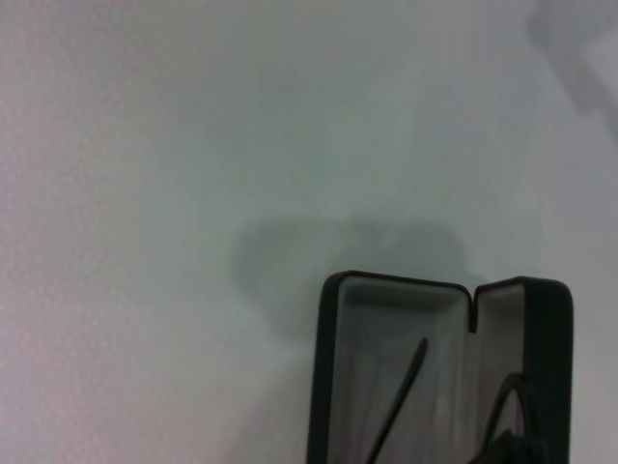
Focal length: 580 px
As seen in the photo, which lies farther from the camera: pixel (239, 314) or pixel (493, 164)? pixel (493, 164)
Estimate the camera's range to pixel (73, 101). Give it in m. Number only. 0.218
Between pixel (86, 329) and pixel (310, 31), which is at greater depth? pixel (310, 31)
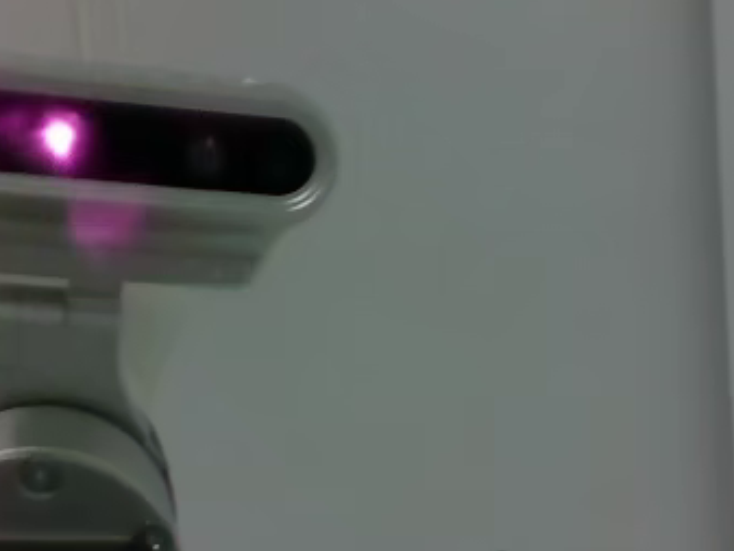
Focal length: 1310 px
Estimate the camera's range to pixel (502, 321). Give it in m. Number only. 0.781
